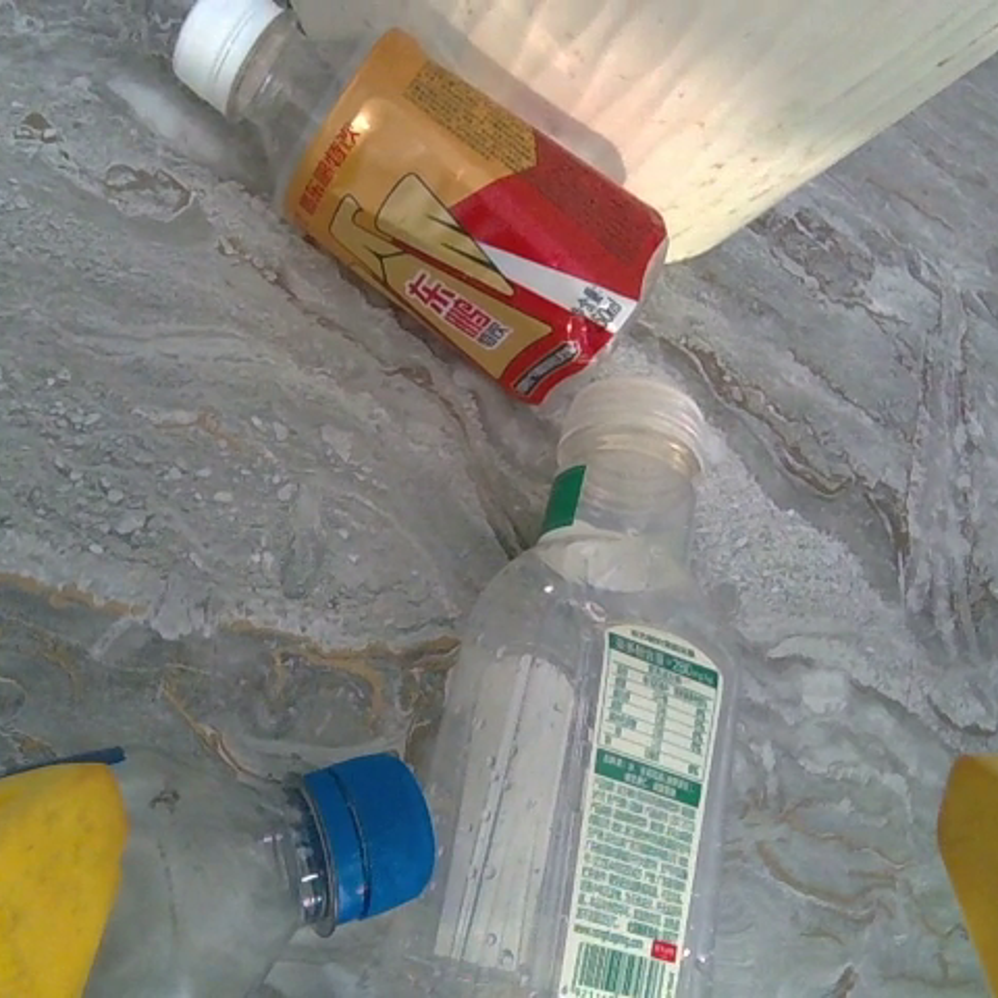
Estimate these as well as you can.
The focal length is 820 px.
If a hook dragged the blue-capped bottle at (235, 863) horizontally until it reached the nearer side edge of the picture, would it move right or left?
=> left
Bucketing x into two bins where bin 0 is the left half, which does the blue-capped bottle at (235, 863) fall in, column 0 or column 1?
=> column 0
